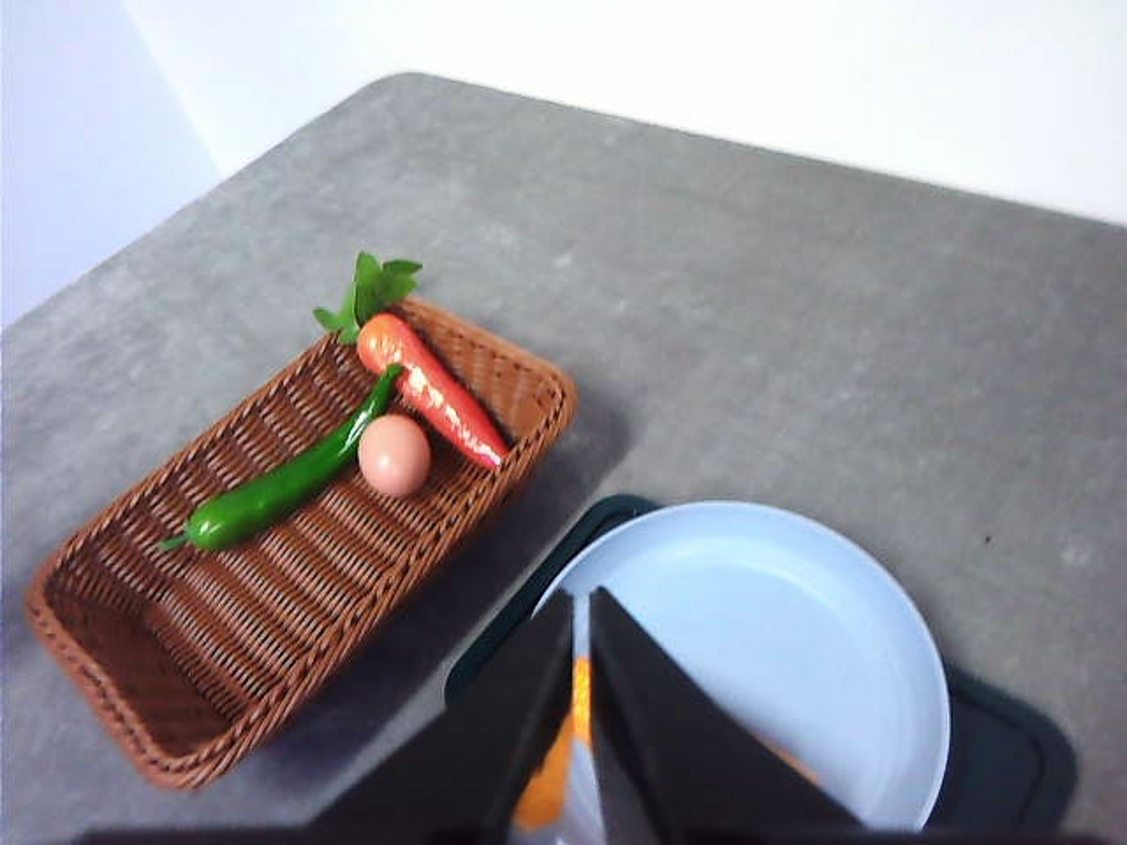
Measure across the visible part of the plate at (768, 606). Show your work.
True size ≈ 18.1 cm
Edges: (620, 526), (948, 742)
Apparent size = √((948 - 620)² + (742 - 526)²) = 393 px
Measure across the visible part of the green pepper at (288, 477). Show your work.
True size ≈ 14.1 cm
Edges: (195, 546), (388, 403)
Apparent size = √((388 - 195)² + (546 - 403)²) = 240 px
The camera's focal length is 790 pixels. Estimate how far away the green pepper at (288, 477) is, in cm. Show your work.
Depth = focal length × true size / apparent size = 790 × 14.1 / 240 = 46.4 cm
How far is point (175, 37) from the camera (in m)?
1.233
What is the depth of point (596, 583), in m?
0.432
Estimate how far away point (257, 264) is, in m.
0.730
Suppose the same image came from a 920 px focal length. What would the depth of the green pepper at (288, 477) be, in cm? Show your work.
Depth = focal length × true size / apparent size = 920 × 14.1 / 240 = 54.0 cm
